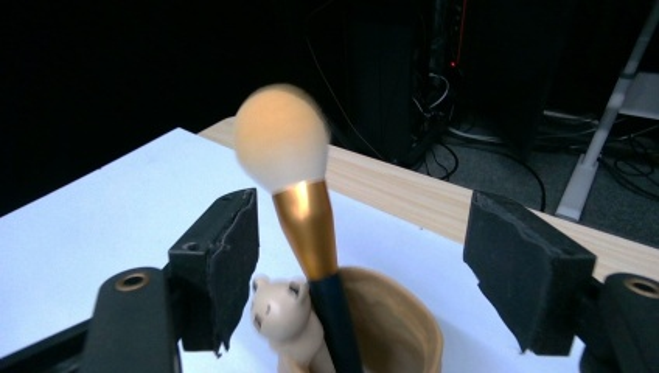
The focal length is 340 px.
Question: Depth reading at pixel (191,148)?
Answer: 46.5 cm.

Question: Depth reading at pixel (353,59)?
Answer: 127.1 cm.

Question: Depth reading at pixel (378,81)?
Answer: 127.8 cm.

